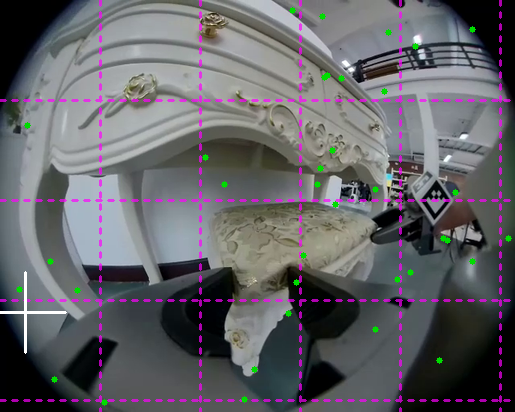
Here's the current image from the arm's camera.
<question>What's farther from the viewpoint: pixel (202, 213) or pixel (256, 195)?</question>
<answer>pixel (256, 195)</answer>
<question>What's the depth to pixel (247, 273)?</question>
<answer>3.7 inches</answer>
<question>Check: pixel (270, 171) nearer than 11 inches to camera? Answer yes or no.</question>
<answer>no</answer>
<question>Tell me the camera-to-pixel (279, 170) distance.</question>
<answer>23.5 inches</answer>
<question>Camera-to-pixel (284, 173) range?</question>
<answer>25.6 inches</answer>
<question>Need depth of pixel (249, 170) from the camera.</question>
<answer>22.0 inches</answer>
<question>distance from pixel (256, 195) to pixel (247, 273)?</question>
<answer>20.8 inches</answer>
